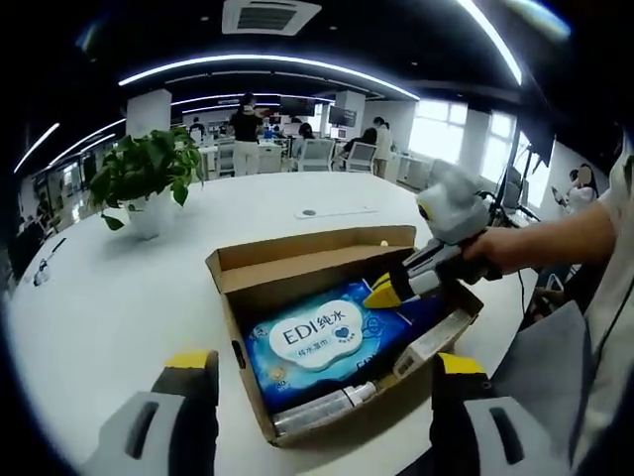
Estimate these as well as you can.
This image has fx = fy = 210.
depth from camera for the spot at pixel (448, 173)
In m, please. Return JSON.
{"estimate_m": 0.18}
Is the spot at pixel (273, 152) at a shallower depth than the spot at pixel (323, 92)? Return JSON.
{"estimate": true}
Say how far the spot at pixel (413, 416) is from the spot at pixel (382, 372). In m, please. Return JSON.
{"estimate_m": 0.07}
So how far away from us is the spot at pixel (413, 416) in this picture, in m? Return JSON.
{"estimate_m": 0.18}
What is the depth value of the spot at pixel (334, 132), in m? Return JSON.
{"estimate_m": 3.23}
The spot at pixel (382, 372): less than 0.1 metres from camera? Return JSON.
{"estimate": false}
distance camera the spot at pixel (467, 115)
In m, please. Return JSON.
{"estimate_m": 3.05}
